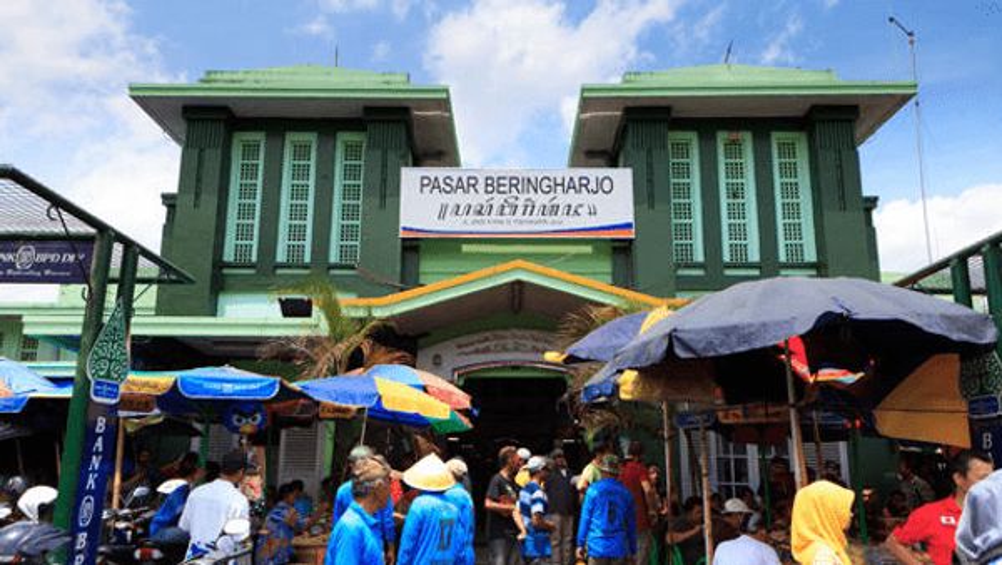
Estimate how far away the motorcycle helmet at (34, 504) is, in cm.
680.5
